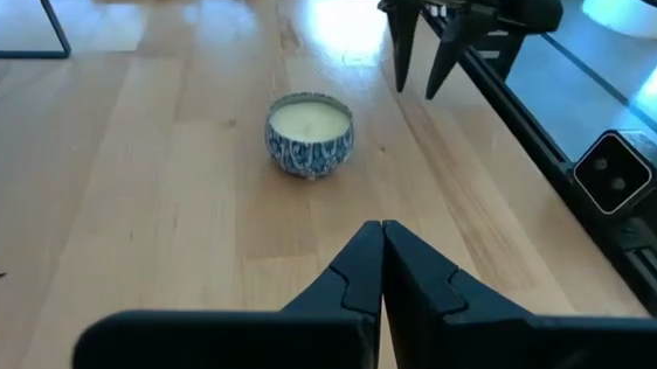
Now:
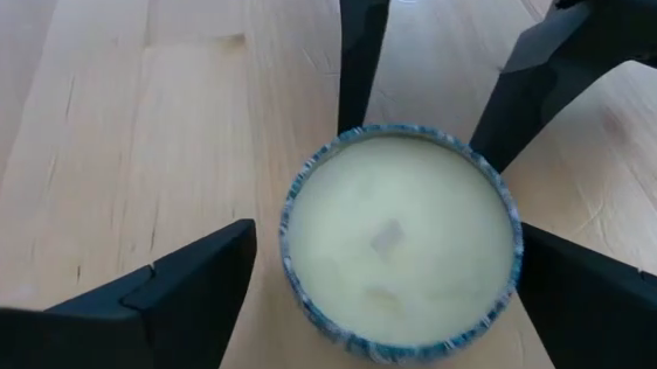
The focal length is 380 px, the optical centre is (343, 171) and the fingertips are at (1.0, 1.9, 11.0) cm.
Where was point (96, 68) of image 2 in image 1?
[143, 132]
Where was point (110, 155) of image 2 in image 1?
[149, 177]
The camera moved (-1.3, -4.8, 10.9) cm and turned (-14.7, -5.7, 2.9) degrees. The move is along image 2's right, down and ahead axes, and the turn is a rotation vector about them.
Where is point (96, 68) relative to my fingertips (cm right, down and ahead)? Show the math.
In image 1: (143, 132)
Lens distortion: small
Without the rotation = (143, 132) rotated by (14.7, 5.7, -2.9) degrees = (175, 43)
Parallax in x = 175 - 96 = 79 px
Pixels from centre = 175 - 343 = -168 px
Depth = (focal length * move right - pixels from centre * move ahead) / parallax = (380 * (-1.3) - (-168) * 10.9) / 79 = (-494 - (-1831.2)) / 79 = 1337.2 / 79 = 16.9 cm
Right of the camera ~ -11.1 cm
Down from the camera ~ -4.7 cm
Offset = (right, down, depth) - fingertips = (-11.1, -4.7, 16.9) - (1.0, 1.9, 11.0) = (-12.1, -6.6, 5.9) cm
Between the fingers? no
